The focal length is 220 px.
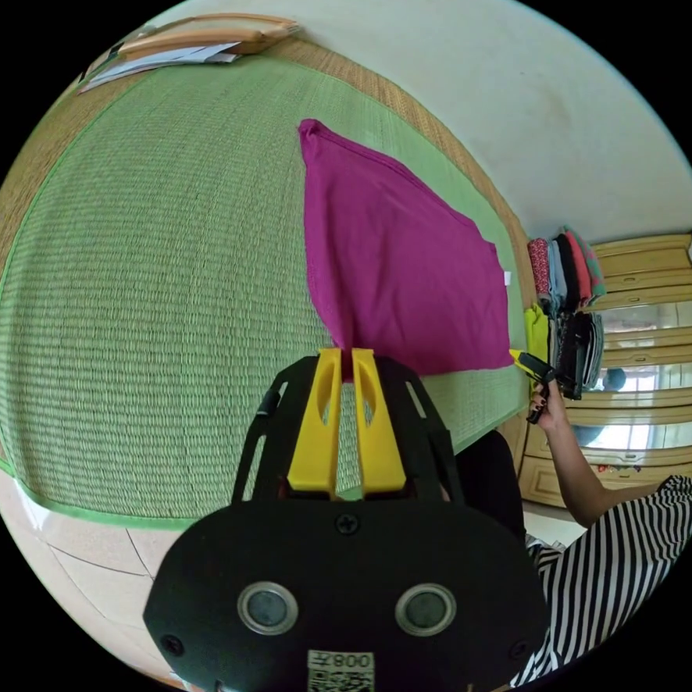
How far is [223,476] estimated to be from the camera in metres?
0.153

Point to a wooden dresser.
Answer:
(642, 368)

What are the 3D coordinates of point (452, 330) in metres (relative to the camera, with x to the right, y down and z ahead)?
(0.169, -0.026, 0.324)

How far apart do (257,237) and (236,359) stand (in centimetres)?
12.3

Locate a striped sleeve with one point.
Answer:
(618, 562)

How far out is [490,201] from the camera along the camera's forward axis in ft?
2.099

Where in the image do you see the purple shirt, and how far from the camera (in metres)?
(395,269), 0.276 metres

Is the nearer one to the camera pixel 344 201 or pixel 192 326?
pixel 192 326

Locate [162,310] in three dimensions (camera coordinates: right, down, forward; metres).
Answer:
(-0.152, -0.032, 0.144)

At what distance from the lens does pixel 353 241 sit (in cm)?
24.6

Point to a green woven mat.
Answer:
(150, 305)

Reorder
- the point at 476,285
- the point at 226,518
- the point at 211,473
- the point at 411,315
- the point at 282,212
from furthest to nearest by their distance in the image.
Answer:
the point at 476,285 → the point at 411,315 → the point at 282,212 → the point at 211,473 → the point at 226,518

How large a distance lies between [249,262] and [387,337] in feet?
0.555

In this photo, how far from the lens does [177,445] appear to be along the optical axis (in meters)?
0.137

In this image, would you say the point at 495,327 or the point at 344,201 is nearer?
the point at 344,201

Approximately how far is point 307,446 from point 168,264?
0.195 meters

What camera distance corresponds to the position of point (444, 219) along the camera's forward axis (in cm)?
34.9

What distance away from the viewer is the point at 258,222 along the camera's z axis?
0.646 feet

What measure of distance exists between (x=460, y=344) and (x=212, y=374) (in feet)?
1.133

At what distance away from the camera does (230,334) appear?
176 millimetres

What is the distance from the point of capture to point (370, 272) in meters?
0.253
